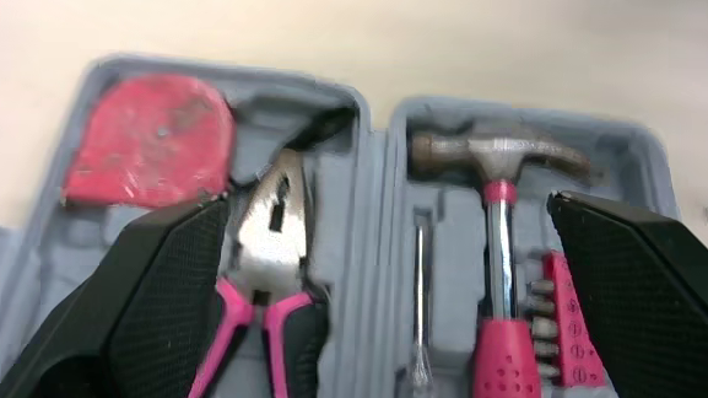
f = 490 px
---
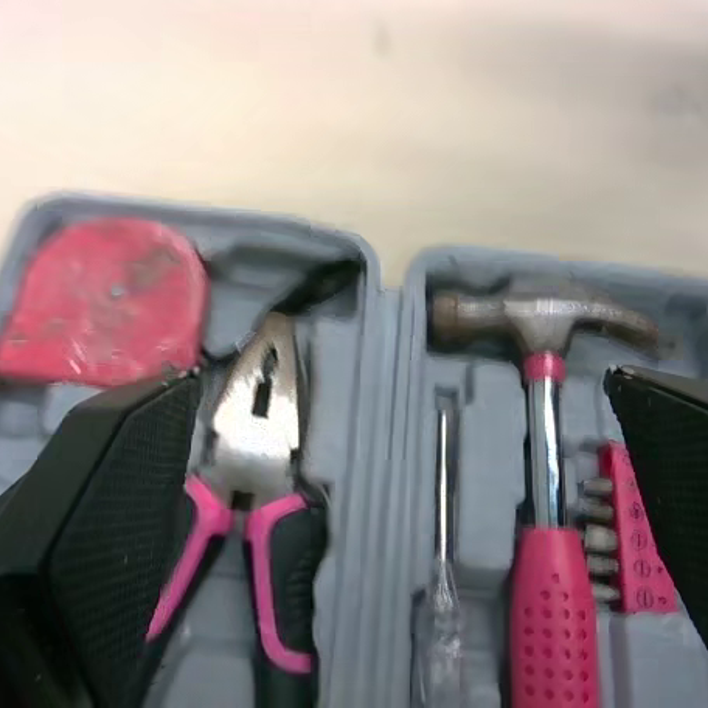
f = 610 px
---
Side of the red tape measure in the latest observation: left.
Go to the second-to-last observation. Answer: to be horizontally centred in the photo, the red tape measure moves right.
